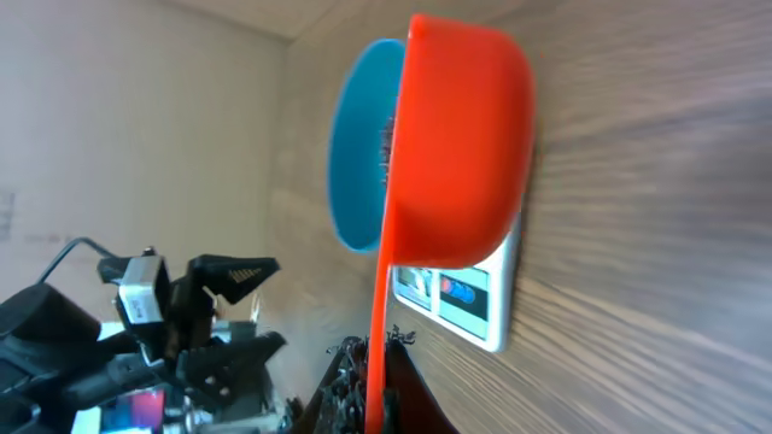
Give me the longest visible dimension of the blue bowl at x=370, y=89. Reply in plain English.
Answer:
Best guess, 6.5 inches.
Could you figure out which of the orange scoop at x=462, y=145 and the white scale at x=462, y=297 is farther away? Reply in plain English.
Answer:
I'd go with the white scale.
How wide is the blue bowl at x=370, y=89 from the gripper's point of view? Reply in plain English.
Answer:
It's about 2.0 inches across.
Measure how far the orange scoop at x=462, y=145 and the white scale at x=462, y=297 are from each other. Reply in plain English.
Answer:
I'd say 9.7 inches.
